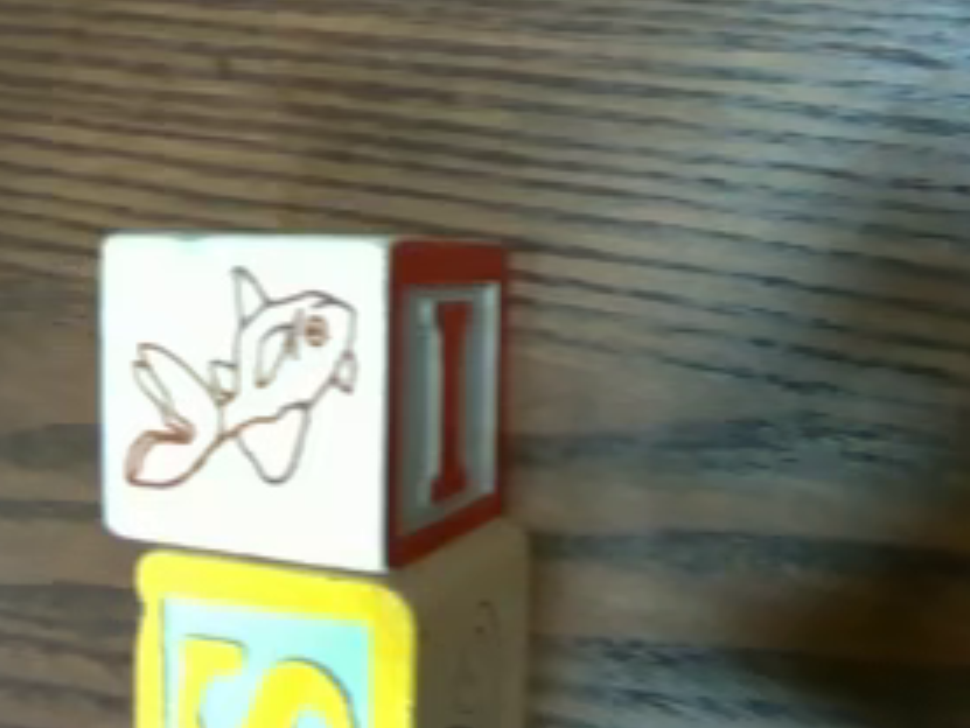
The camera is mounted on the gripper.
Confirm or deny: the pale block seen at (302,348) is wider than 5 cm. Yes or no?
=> No
